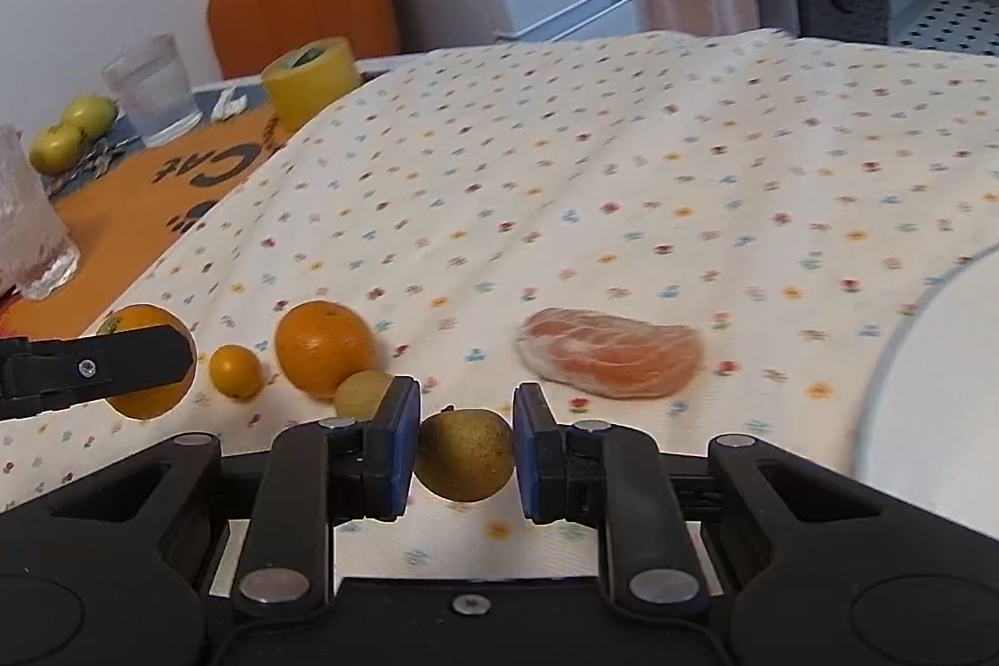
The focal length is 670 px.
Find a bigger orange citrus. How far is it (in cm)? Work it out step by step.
Pixel: (326, 345)
Opposite edges: (284, 373), (359, 317)
Size in pixels = √((359 - 284)² + (373 - 317)²) = 94 px
Real size ≈ 3.9 cm
Depth = focal length · real size / size in pixels = 670 · 3.9 / 94 = 27.8 cm
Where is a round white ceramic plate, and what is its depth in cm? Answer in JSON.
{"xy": [963, 469], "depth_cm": 15.1}
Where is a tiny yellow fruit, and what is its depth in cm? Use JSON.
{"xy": [237, 373], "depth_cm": 28.1}
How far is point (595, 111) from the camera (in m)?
0.415
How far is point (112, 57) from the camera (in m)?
1.132
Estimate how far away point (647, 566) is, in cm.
6.0
